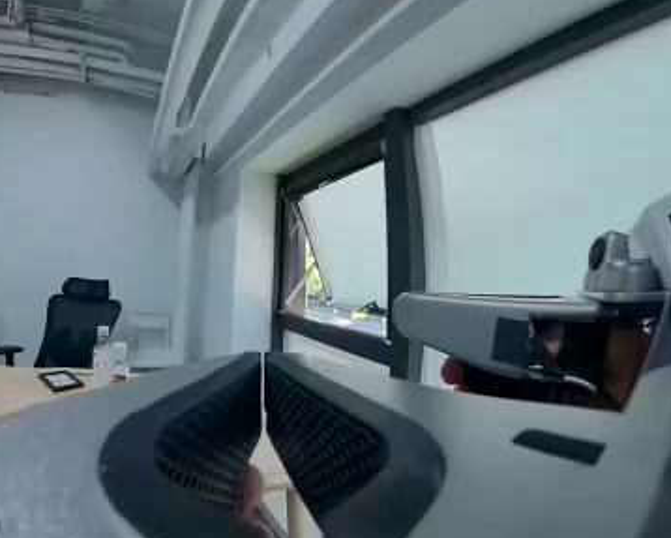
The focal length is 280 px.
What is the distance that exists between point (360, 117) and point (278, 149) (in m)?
0.475

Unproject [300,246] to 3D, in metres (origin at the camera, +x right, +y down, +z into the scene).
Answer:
(-0.217, -0.140, 1.795)

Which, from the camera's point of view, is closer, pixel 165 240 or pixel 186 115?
pixel 186 115

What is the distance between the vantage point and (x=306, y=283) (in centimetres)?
181.4

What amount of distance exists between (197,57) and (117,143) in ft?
5.978

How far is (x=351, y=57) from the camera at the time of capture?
0.820 m

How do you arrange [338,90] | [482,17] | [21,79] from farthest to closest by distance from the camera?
1. [21,79]
2. [338,90]
3. [482,17]

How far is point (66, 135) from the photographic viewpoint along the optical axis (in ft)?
5.100

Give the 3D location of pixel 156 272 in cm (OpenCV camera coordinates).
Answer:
(-157.2, 8.4, 218.9)

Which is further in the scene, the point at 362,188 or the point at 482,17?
the point at 362,188

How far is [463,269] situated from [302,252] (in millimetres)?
1059

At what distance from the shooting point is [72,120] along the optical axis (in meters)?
1.570

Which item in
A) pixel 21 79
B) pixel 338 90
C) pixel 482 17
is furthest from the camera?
pixel 21 79

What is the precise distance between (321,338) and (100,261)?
6.478 feet

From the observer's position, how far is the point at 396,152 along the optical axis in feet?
3.311

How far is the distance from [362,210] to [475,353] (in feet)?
4.629

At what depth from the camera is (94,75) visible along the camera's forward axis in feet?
4.651

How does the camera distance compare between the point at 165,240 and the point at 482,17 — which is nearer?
the point at 482,17

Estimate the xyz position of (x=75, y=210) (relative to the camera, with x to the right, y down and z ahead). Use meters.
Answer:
(-2.157, -0.416, 1.686)

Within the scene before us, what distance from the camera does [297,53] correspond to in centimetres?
92.8

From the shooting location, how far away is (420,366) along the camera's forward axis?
1014 mm

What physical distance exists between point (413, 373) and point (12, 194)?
302.0 centimetres

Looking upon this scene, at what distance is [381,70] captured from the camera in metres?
0.759
